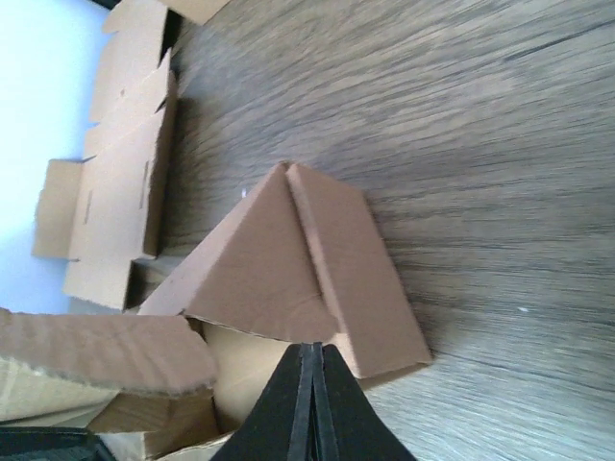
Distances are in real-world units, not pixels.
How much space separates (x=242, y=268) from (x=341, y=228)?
0.055 metres

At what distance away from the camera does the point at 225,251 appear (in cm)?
12.6

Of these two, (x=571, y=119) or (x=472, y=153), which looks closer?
(x=571, y=119)

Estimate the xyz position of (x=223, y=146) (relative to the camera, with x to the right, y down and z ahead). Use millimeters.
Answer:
(-71, -72, 322)

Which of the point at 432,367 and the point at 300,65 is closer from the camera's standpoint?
the point at 432,367

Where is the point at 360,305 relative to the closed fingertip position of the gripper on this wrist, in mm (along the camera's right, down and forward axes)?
(19, -6, 48)

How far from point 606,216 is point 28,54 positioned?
2.814 ft

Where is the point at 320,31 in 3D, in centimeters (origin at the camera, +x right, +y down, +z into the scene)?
(1.0, -13.3, 24.8)

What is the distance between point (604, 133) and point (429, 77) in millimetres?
80

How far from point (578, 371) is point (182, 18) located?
508 mm

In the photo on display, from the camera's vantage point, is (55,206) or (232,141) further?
(55,206)

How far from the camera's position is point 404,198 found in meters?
0.181

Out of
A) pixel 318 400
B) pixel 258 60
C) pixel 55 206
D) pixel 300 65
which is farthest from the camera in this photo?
pixel 55 206

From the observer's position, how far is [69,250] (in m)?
0.674

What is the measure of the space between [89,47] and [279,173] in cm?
77.8

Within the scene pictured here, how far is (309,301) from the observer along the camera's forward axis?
130 millimetres

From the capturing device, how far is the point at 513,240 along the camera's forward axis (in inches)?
5.58

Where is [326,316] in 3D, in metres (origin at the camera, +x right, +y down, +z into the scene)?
(0.007, 0.030, 0.131)

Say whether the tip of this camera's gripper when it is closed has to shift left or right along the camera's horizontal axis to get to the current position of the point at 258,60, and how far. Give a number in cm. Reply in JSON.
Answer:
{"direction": "left", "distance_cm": 3.9}

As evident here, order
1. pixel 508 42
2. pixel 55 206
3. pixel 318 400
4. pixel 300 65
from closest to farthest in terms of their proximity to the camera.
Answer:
pixel 318 400
pixel 508 42
pixel 300 65
pixel 55 206

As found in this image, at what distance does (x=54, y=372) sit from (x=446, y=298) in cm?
13.8

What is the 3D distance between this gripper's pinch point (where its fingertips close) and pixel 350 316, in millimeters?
42

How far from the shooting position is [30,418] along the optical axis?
0.449ft

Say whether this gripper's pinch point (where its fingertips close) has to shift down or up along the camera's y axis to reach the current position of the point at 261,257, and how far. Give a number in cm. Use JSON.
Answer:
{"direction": "up", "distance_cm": 2.5}

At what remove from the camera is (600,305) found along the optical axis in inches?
4.71

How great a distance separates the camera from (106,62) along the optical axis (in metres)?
0.678

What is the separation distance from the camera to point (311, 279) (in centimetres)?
13.8
